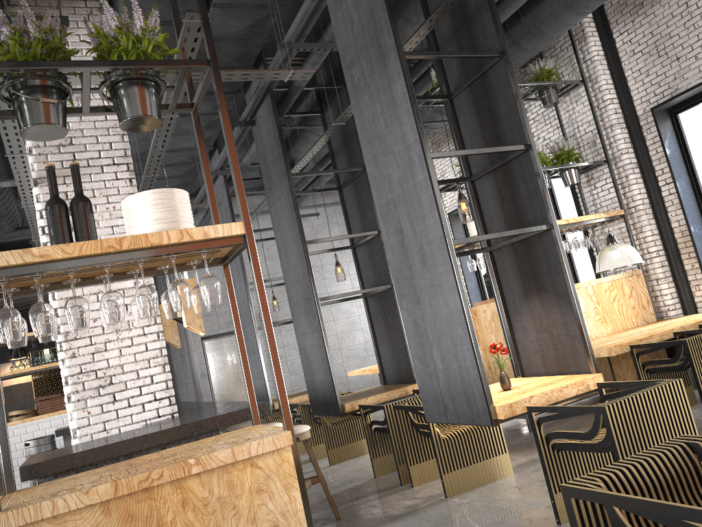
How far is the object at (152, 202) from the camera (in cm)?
308.0
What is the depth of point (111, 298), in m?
2.941
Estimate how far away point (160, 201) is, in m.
3.062
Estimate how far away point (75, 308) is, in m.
2.878
